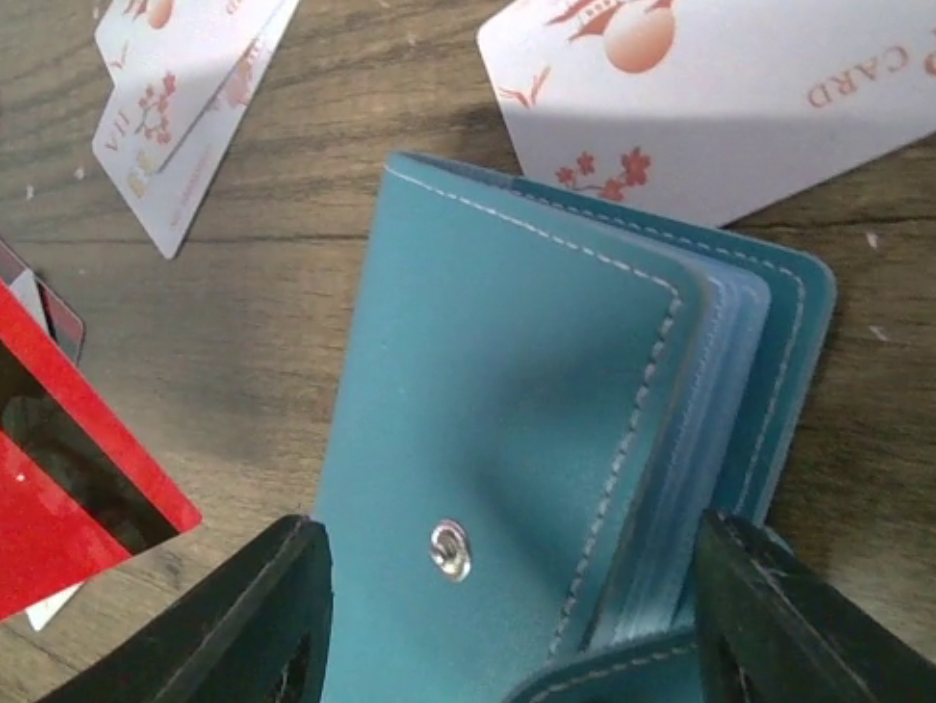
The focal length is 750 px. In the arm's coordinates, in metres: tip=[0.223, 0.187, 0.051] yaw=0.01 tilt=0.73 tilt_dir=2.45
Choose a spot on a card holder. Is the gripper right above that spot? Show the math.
Card holder: at (576, 372)
Spot straight below the gripper: (531, 552)
Error right in the image ≈ 0.007 m
Error up in the image ≈ 0.024 m
Image right, in the arm's axes = (cos(yaw), sin(yaw)) = (cos(0.01), sin(0.01)) = (1.000, 0.010)
Image up, in the arm's axes = (-sin(yaw), cos(yaw)) = (-0.010, 1.000)
Move = error right * image right + error up * image up = 0.007 * (1.000, 0.010) + 0.024 * (-0.010, 1.000) = (0.007, 0.024) m
New position = tip + move = (0.223, 0.187) + (0.007, 0.024) = (0.230, 0.211) m
Length of the move = sqrt(0.007^2 + 0.024^2) = 0.025 m
Lined up (within 0.02 m)? 0.025 >= 0.02, so no
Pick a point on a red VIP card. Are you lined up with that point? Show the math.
Red VIP card: at (29, 484)
Spot straight below the gripper: (531, 552)
Error right in the image ≈ -0.101 m
Error up in the image ≈ -0.002 m
Image right, in the arm's axes = (cos(yaw), sin(yaw)) = (cos(0.01), sin(0.01)) = (1.000, 0.010)
Image up, in the arm's axes = (-sin(yaw), cos(yaw)) = (-0.010, 1.000)
Move = error right * image right + error up * image up = -0.101 * (1.000, 0.010) + (-0.002) * (-0.010, 1.000) = (-0.101, -0.003) m
New position = tip + move = (0.223, 0.187) + (-0.101, -0.003) = (0.122, 0.184) m
Length of the move = sqrt((-0.101)^2 + (-0.003)^2) = 0.101 m
Lined up (within 0.02 m)? 0.101 >= 0.02, so no
